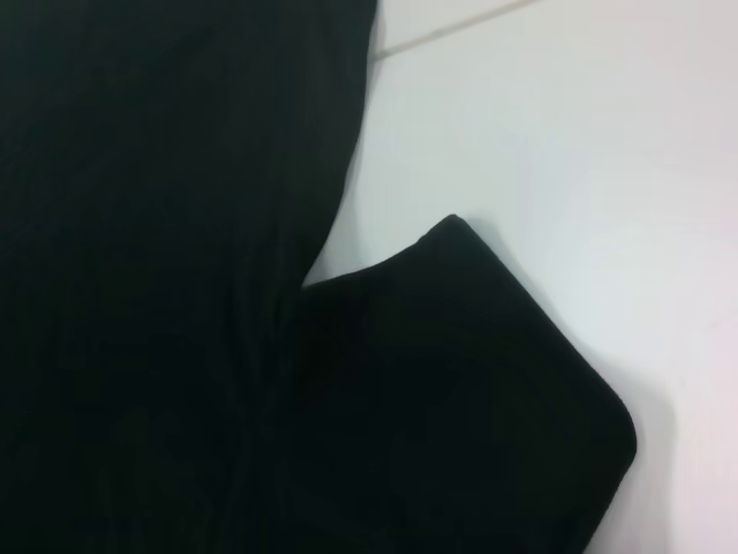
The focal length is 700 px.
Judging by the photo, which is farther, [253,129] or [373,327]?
[253,129]

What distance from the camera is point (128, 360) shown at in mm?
329

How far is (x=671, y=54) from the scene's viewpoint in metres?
0.281

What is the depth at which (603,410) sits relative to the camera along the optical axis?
0.243 metres

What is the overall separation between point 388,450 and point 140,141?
25.2 cm

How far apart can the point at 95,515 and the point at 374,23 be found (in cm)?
27.6

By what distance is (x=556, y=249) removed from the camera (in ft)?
0.861

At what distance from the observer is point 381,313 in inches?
11.42

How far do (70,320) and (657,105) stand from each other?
0.960ft

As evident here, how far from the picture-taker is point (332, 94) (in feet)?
1.192

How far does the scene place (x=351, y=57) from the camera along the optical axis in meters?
0.371

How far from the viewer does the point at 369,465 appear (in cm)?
26.3

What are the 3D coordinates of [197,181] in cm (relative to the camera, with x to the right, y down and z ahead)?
(-9.4, -5.1, 37.2)

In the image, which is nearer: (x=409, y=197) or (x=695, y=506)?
(x=695, y=506)

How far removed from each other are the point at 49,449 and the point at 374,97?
0.225 metres

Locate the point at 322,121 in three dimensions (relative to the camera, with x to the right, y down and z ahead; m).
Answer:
(-0.027, -0.080, 0.356)

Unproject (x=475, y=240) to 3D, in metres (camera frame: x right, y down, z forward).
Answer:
(0.041, -0.015, 0.285)

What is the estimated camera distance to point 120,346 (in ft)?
1.101

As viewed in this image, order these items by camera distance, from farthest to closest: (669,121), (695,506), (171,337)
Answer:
(171,337) → (669,121) → (695,506)

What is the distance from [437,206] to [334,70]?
0.120 metres

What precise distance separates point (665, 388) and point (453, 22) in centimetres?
20.8

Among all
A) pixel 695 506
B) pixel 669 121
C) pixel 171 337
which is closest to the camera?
pixel 695 506

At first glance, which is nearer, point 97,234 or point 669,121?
point 669,121
